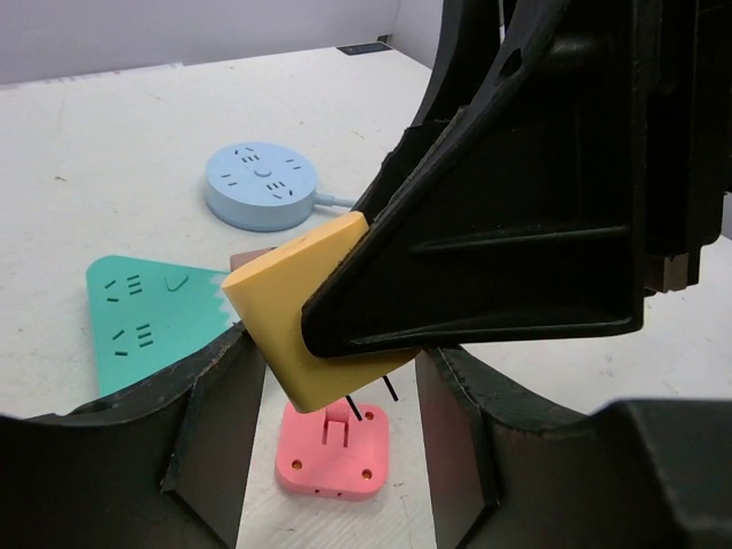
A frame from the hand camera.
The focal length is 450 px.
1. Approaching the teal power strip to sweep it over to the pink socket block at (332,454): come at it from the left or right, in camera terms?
left
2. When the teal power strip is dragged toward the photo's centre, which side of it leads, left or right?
right
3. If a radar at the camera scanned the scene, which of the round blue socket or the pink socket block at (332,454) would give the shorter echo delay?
the pink socket block
